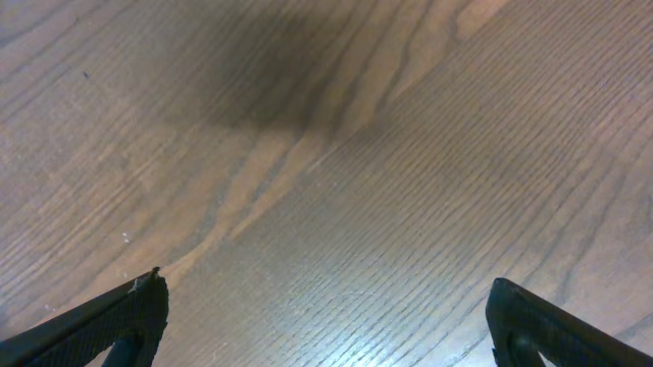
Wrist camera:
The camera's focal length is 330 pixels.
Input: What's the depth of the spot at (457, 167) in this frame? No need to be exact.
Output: I'd estimate 23 centimetres.
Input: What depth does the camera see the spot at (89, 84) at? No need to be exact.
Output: About 26 centimetres.
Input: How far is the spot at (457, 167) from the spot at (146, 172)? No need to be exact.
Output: Straight line: 23 centimetres.
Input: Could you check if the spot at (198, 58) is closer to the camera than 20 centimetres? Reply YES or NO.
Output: NO.
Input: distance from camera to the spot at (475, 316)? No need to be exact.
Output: Roughly 23 centimetres.
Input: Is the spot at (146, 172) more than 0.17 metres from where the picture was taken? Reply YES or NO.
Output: YES.
